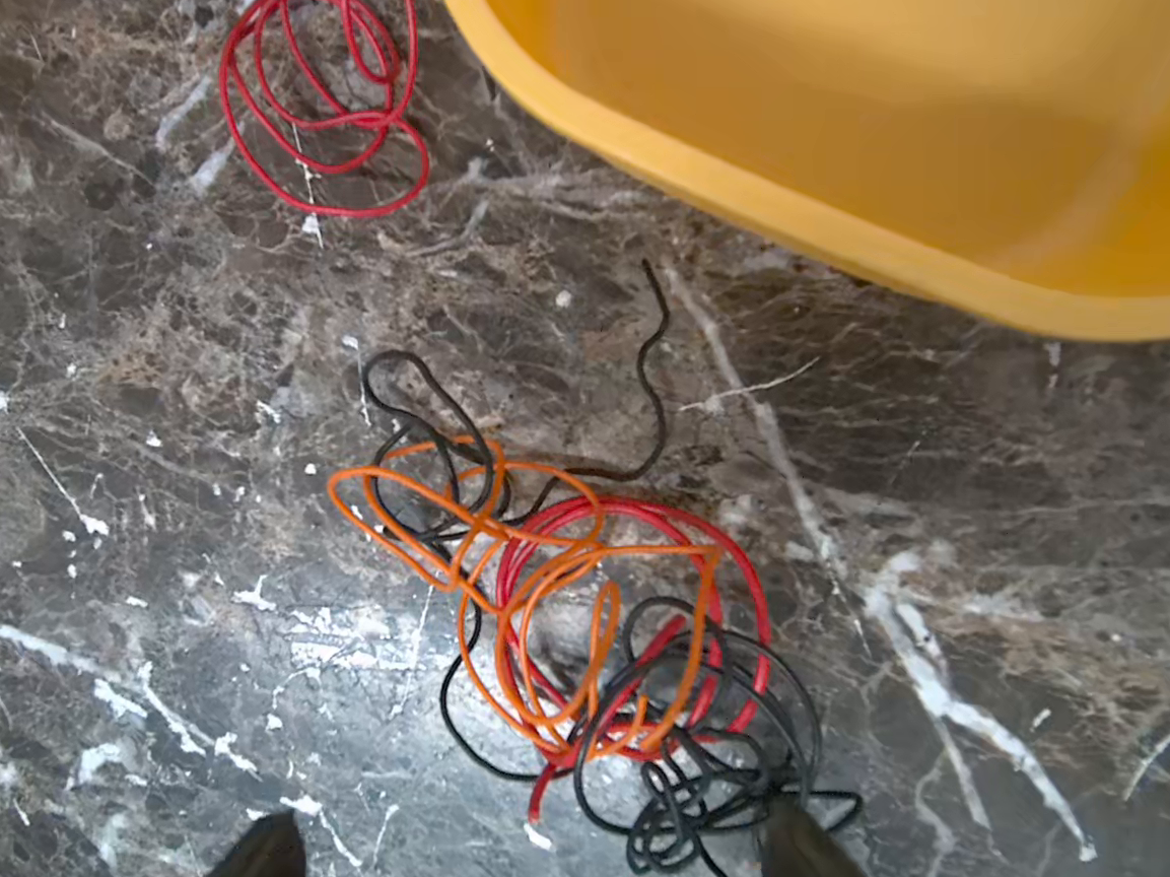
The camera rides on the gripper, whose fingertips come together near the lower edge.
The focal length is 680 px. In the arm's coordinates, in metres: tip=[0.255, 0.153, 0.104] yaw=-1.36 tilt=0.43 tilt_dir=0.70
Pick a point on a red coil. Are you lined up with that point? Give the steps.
Red coil: at (324, 56)
Going straight down, the gripper lands at: (599, 624)
Error right in the picture ≈ -0.075 m
Error up in the picture ≈ 0.143 m
Picture right, in the arm's axes = (cos(yaw), sin(yaw)) = (cos(-1.36), sin(-1.36)) = (0.209, -0.978)
Picture up, in the arm's axes = (-sin(yaw), cos(yaw)) = (0.978, 0.209)
Move = error right × picture right + error up × picture up = -0.075 × (0.209, -0.978) + 0.143 × (0.978, 0.209) = (0.124, 0.103) m
Goal = tip + move = (0.255, 0.153) + (0.124, 0.103) = (0.379, 0.256) m
Length of the move = √(0.124² + 0.103²) = 0.161 m
Lined up (within 0.02 m)? 0.161 ≥ 0.02, so no
